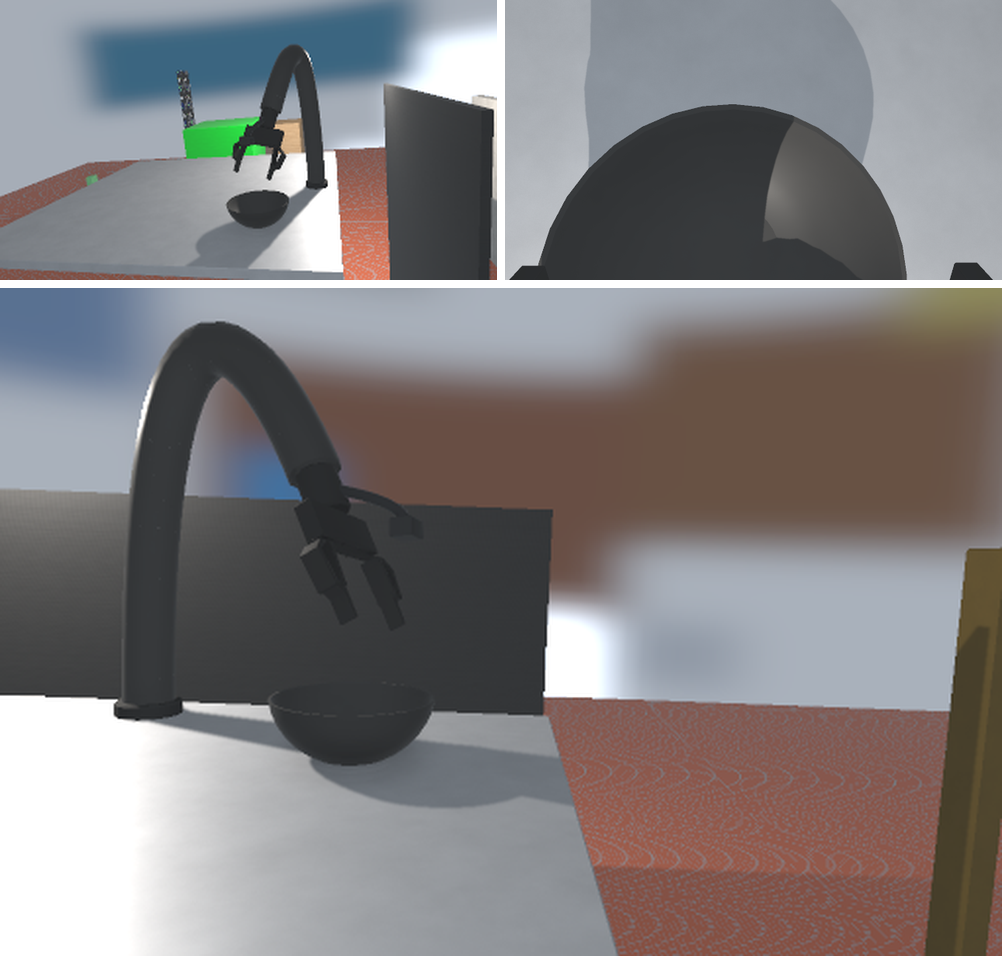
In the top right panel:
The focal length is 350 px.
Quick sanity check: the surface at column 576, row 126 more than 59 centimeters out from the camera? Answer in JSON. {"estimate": false}
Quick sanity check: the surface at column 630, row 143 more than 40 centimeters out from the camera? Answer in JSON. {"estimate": false}
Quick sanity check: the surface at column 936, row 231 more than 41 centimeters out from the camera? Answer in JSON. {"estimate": false}
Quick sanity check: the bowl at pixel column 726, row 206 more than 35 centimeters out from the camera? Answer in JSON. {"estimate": false}
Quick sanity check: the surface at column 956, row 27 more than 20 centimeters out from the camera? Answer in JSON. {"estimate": true}
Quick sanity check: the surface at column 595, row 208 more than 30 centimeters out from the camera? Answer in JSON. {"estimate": false}
